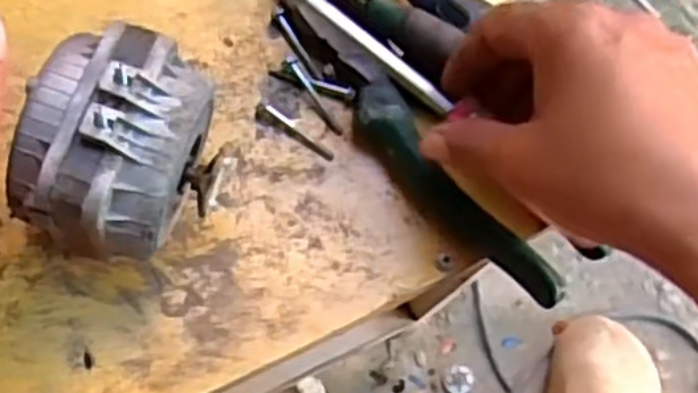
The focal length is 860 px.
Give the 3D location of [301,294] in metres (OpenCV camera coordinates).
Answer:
(-0.021, 0.044, 0.384)

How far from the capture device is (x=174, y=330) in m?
0.370

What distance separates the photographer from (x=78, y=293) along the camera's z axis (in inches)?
14.50

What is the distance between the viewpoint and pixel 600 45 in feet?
0.994

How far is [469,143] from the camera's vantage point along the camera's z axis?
34.5cm

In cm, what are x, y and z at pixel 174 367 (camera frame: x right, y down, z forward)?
(-7.5, 7.3, 36.4)

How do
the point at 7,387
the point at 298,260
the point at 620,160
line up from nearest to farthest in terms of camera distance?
the point at 620,160 → the point at 7,387 → the point at 298,260

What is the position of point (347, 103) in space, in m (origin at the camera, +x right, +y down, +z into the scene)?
(-0.001, -0.045, 0.415)

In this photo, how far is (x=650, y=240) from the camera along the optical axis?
28.6 centimetres

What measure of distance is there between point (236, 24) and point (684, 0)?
2.424 feet

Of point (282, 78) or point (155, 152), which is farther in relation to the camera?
point (282, 78)

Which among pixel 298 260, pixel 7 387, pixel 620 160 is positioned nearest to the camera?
pixel 620 160

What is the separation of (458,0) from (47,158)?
210 mm

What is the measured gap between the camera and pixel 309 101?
41.4cm

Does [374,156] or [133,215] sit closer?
[133,215]

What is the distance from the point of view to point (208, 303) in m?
0.377

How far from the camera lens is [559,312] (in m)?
0.867

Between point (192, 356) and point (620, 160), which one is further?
point (192, 356)

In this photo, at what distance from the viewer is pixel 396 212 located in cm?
40.2

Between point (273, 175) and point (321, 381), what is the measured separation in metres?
0.425

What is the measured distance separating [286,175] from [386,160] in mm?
47

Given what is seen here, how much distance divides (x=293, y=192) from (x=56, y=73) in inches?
5.03

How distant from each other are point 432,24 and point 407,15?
0.043 ft
